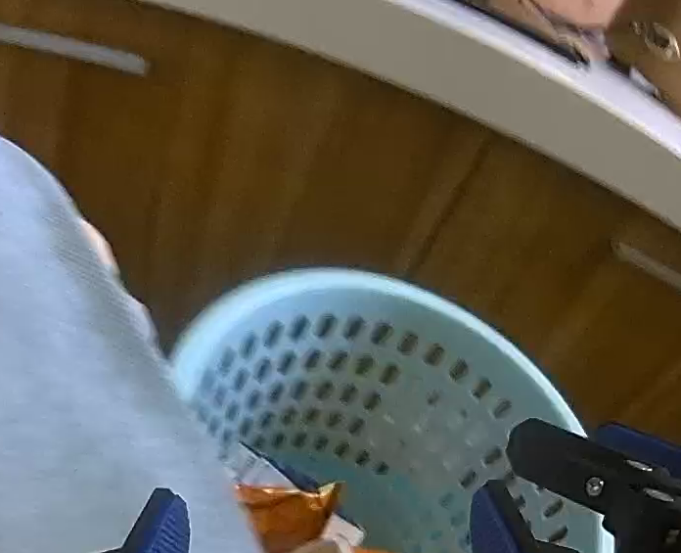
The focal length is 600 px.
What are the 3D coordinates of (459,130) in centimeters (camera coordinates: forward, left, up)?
(39.1, -7.9, 9.8)

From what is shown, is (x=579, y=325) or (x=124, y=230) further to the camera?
(x=579, y=325)

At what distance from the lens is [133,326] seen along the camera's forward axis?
220mm

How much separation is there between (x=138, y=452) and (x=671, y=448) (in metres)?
0.19

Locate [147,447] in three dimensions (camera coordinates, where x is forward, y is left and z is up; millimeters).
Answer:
(192, 66, -57)

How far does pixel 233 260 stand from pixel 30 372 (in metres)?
0.28

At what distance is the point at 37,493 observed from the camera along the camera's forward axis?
0.16m

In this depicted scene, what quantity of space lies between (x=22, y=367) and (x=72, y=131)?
256mm

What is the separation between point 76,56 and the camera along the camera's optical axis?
1.150 ft

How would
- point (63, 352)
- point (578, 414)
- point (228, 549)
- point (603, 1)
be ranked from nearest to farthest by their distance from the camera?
point (228, 549) < point (63, 352) < point (578, 414) < point (603, 1)

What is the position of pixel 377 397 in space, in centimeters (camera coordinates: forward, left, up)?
(45.2, -2.8, -9.2)

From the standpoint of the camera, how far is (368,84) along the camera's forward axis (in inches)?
14.68

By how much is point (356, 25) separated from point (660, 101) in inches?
15.72

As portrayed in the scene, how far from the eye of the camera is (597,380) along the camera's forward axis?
0.54 m

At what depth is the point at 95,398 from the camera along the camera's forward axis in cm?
19.7

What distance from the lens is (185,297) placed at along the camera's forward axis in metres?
0.49

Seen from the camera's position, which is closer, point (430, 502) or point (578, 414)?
point (430, 502)

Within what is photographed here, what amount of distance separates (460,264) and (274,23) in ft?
0.76

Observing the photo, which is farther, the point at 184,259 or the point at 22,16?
the point at 184,259

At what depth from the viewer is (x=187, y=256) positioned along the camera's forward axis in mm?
464

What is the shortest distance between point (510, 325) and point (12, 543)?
0.43 metres

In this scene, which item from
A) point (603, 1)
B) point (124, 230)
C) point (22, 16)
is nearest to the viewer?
point (22, 16)

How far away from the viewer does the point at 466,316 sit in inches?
16.24
